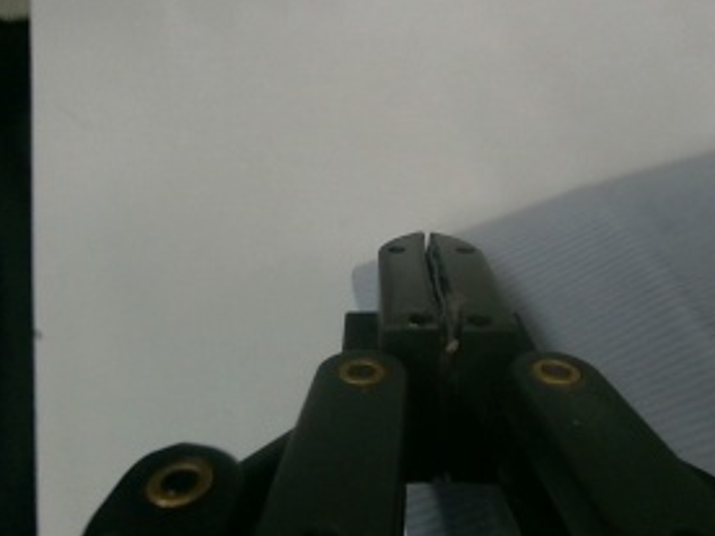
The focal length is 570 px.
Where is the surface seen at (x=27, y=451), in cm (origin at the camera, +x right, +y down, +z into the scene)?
(-9.4, 5.3, 16.3)

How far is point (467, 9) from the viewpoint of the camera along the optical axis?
17.2 centimetres

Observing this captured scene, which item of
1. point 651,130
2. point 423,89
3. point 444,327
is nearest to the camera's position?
point 444,327

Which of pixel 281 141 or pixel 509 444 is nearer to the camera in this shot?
pixel 509 444

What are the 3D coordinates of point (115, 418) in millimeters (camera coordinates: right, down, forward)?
(-62, 38, 146)

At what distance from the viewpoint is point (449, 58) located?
0.544ft

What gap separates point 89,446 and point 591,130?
0.153m

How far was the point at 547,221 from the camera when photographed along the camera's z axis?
12.6cm

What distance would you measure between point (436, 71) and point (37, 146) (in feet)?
0.442

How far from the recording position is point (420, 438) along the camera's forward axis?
8.1 cm

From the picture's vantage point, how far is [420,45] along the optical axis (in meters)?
0.170

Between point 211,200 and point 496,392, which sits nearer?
point 496,392

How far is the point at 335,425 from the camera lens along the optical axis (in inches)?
2.43

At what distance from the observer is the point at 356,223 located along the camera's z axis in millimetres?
151

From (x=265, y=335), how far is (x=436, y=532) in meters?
0.072

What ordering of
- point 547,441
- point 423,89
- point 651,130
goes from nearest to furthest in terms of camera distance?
point 547,441, point 651,130, point 423,89

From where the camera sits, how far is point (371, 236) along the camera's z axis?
149mm

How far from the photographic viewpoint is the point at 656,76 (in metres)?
0.148

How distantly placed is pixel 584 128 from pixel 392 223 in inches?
2.24

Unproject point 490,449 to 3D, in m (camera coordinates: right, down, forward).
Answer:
(0.018, 0.025, 0.078)

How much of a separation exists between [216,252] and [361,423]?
10.6cm

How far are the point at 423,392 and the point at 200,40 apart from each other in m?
0.160

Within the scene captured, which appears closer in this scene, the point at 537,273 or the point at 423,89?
the point at 537,273
